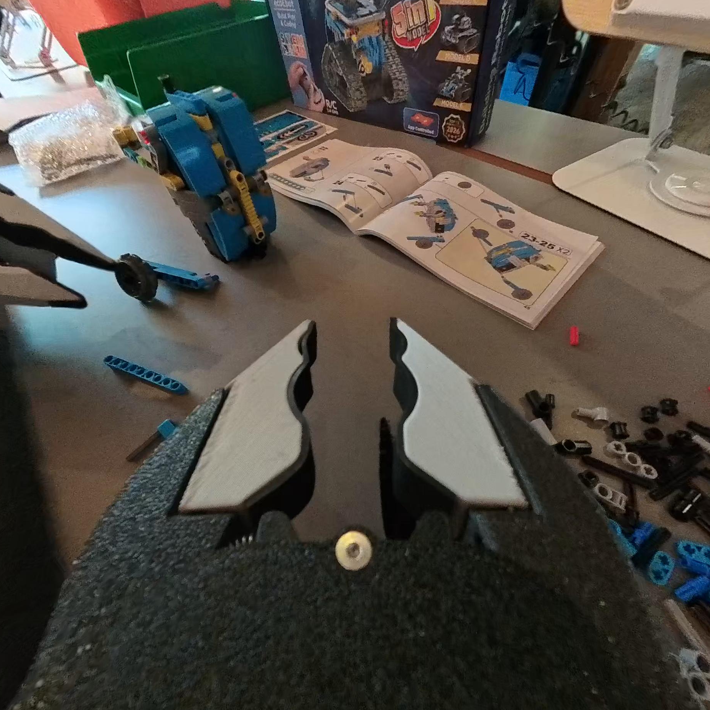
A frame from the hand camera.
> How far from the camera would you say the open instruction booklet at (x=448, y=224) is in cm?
28.8 centimeters
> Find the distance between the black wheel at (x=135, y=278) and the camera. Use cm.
26.0 centimeters
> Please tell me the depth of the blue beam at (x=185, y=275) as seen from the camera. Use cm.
26.9 centimeters
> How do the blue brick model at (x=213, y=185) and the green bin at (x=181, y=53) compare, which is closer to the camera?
The blue brick model
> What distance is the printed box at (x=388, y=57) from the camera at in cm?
37.1 centimeters
